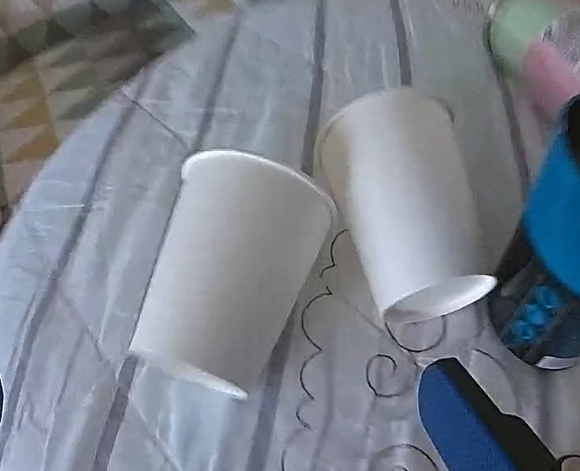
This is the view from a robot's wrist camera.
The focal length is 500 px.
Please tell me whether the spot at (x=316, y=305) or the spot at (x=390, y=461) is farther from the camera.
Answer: The spot at (x=316, y=305)
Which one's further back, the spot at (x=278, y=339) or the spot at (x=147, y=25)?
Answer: The spot at (x=147, y=25)
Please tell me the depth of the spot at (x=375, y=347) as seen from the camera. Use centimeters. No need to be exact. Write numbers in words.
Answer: Twenty-two centimetres
